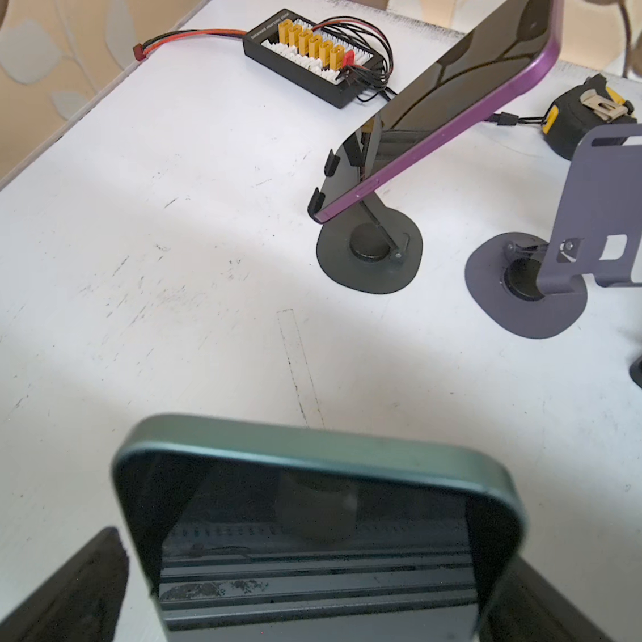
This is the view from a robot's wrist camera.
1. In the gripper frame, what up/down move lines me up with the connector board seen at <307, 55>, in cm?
up by 14.8 cm
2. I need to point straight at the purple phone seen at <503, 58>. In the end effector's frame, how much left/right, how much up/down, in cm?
right by 9.2 cm, then up by 11.1 cm
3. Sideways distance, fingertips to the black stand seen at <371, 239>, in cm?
right by 6.3 cm
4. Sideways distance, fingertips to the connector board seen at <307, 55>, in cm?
right by 1.6 cm
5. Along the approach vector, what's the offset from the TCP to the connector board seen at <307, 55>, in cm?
41.2 cm
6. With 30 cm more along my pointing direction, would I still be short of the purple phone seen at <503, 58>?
no
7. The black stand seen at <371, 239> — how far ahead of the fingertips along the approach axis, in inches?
9.3 in
